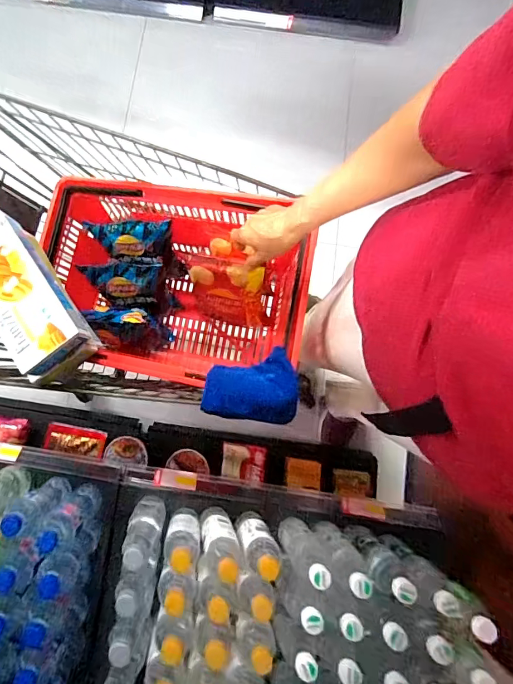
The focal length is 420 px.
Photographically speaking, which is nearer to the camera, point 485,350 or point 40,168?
point 485,350

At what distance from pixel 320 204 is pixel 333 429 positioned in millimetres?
943

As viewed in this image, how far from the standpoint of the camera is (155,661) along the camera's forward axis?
2.491ft

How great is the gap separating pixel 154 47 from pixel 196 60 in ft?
0.516

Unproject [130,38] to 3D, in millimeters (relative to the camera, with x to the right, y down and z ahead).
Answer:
(-487, -1166, 1422)

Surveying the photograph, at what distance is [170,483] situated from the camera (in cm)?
91.9

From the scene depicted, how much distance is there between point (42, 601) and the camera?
0.702 m

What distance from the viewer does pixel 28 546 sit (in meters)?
0.705

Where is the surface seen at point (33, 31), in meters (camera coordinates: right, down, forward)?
(-0.834, -1.157, 1.327)

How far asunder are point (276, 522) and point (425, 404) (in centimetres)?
64.1

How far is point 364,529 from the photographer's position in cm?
95.5

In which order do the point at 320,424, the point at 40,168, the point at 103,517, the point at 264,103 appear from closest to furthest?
1. the point at 40,168
2. the point at 103,517
3. the point at 320,424
4. the point at 264,103

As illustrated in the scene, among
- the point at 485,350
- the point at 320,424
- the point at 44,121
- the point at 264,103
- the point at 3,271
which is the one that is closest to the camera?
the point at 485,350

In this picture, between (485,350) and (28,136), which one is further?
(28,136)

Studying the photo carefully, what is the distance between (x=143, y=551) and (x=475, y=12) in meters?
2.168

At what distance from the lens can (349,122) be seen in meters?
1.585

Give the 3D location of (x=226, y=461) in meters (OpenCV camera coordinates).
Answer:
(-0.098, 0.321, 1.195)

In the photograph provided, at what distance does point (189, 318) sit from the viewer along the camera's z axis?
3.051ft

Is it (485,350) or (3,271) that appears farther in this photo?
(3,271)

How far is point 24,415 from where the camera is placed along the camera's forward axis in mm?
1172

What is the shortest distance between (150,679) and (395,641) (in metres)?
0.405

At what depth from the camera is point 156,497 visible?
0.899 meters

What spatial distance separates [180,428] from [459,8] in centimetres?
190.3
